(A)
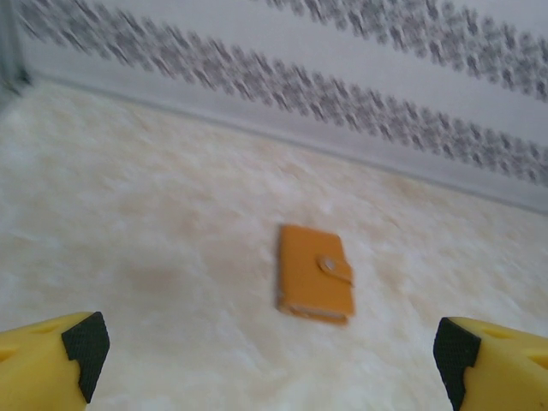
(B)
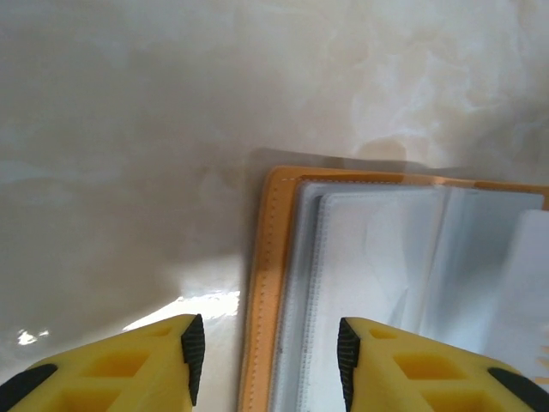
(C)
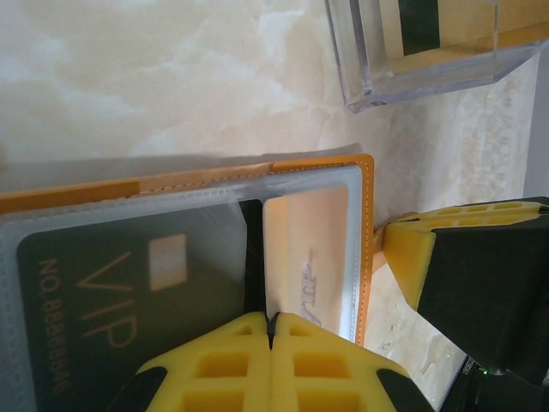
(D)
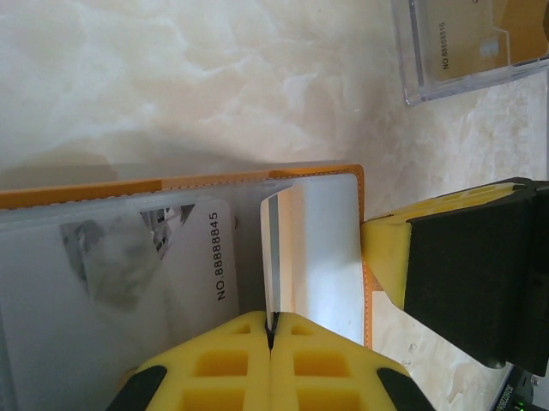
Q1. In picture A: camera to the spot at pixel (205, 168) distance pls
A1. about 43.8 cm

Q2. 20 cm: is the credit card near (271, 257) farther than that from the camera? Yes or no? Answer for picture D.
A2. no

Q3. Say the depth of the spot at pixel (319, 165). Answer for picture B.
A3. about 11.7 cm

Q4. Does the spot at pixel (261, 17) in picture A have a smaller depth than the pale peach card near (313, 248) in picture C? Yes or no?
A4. no

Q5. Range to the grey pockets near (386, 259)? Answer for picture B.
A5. about 13.3 cm

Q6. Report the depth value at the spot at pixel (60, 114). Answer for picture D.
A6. about 7.9 cm

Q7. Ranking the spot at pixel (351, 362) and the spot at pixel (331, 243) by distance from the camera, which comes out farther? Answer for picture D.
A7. the spot at pixel (331, 243)

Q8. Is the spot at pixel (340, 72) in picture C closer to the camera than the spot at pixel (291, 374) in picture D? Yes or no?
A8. no

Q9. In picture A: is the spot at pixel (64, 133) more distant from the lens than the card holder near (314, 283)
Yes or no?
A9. yes

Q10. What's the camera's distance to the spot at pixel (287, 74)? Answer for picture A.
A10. about 48.6 cm

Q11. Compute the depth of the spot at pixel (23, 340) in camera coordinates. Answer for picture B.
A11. about 8.9 cm

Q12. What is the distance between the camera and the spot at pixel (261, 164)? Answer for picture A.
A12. about 47.7 cm

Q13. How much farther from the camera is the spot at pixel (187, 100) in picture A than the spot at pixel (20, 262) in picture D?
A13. 44.3 cm

